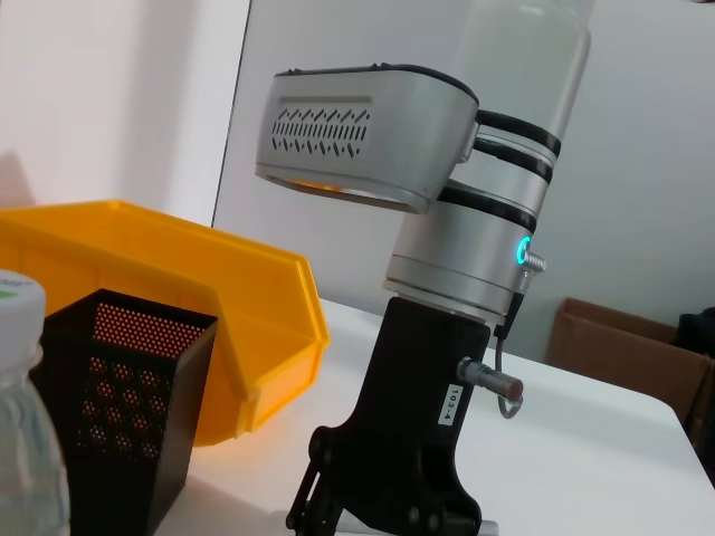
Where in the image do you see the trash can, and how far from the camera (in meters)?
(169, 257), 0.550 meters

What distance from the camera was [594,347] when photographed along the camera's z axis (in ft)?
8.947

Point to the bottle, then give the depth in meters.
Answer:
(22,448), 0.183 meters

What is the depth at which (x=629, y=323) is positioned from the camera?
109.58 inches

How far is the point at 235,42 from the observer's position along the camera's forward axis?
0.820m

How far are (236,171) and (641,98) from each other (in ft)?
6.955

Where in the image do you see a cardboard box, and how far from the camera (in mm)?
(626,347), 2678 mm

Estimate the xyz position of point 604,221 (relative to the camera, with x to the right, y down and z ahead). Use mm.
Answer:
(999, -193, 2690)

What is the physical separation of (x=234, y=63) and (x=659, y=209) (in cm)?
224.9

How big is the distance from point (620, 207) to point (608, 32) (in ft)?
2.134

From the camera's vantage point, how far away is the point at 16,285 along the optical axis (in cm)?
17.6

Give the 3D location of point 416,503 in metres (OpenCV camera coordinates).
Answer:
(0.028, 0.100, 0.293)

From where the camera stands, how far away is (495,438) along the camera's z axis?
1.895 feet

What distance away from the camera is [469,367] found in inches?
11.70

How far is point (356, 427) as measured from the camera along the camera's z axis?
31.4 centimetres

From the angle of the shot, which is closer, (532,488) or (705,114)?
(532,488)

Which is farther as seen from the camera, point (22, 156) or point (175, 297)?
point (22, 156)

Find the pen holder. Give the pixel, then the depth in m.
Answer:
[124,403], 0.332 m

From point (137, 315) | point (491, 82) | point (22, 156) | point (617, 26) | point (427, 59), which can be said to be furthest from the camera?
point (617, 26)

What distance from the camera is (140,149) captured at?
692mm

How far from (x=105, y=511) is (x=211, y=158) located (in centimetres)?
56.4
